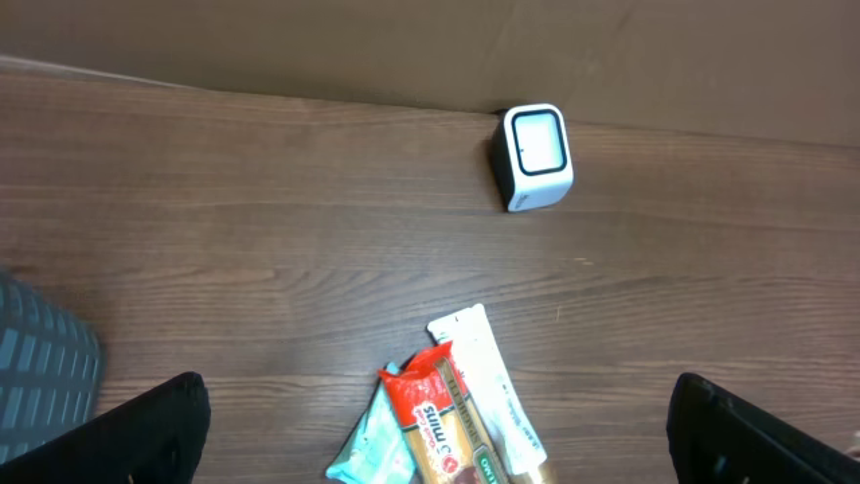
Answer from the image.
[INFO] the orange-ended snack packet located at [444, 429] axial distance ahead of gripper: 9.9 inches
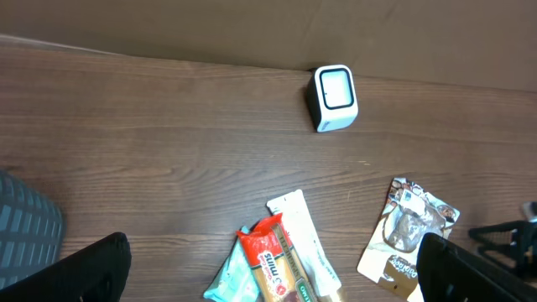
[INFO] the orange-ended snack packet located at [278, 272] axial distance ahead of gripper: 9.7 inches
